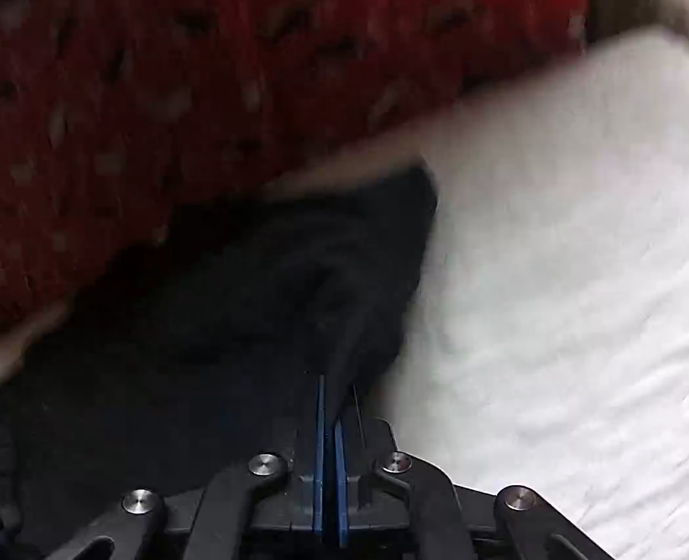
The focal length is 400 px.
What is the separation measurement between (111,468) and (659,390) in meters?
0.278

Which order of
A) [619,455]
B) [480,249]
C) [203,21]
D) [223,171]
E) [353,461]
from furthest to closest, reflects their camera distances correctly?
[223,171] → [203,21] → [480,249] → [619,455] → [353,461]

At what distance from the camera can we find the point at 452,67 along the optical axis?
0.277 metres

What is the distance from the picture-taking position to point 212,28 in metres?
0.237

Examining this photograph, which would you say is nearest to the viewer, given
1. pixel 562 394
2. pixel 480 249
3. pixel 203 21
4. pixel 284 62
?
pixel 562 394

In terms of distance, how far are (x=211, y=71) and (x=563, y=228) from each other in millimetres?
260

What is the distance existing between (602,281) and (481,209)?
7.0 centimetres

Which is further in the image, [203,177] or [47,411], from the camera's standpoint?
[203,177]

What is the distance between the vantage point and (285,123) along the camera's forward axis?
308 mm

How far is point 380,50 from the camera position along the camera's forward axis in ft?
0.869

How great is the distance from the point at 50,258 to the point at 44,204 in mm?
90

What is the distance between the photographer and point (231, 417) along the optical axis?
7.13 inches

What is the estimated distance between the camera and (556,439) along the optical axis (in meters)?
0.122

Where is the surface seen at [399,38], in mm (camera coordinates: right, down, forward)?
(43, -178, 258)

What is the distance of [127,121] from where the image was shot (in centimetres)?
28.3

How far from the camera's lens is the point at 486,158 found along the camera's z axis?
0.203m

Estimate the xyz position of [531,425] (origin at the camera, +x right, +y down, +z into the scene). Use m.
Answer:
(0.069, 0.053, 0.130)

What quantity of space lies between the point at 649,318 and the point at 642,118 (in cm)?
11.9

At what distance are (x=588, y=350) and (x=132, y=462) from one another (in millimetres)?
235

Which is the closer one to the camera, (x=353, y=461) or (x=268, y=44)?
(x=353, y=461)

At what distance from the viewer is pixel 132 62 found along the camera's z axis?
24.5cm

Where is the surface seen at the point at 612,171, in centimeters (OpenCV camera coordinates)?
(13.0, -5.2, 15.9)
